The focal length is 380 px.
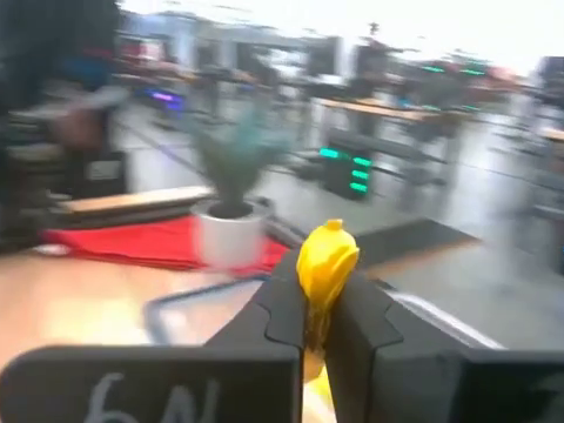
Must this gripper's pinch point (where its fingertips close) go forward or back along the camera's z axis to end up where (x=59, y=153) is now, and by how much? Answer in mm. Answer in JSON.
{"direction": "forward", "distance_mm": 239}

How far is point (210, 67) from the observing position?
4.326 m

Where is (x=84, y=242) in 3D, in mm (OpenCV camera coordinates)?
(-293, 46, 555)

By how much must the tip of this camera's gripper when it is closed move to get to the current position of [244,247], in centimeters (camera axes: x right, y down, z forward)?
(-6.0, 3.2, 42.7)

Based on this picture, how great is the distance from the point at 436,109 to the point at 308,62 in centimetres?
135.5

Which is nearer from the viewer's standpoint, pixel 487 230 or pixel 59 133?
pixel 59 133

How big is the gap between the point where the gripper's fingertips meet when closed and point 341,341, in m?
0.034

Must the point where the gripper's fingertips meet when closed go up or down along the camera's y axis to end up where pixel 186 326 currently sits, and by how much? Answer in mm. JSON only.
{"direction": "down", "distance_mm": 107}

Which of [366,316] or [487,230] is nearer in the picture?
[366,316]

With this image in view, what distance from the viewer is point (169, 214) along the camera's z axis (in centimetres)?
69.1

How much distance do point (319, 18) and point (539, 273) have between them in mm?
2980

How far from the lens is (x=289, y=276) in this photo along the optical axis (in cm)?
8.5

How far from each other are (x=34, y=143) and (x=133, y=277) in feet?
0.756

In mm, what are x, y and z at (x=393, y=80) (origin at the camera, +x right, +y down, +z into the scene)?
(1017, -1202, 3526)

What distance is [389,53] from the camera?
11.501 ft

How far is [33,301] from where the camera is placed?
1.442 ft

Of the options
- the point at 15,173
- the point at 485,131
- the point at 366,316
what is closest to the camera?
the point at 366,316

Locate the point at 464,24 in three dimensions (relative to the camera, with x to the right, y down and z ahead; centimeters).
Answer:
(159.3, -163.4, 335.1)

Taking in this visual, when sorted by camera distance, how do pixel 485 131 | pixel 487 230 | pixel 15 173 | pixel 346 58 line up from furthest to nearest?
1. pixel 346 58
2. pixel 485 131
3. pixel 487 230
4. pixel 15 173

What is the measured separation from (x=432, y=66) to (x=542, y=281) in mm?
1994

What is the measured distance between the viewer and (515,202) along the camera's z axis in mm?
3143

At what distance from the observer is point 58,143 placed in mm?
343

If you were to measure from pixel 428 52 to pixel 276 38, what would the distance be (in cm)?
154.1

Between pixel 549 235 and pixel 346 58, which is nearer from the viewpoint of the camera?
pixel 549 235

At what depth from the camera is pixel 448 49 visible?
3468 mm

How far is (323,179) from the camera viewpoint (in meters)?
3.831

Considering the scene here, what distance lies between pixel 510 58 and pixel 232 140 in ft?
11.784
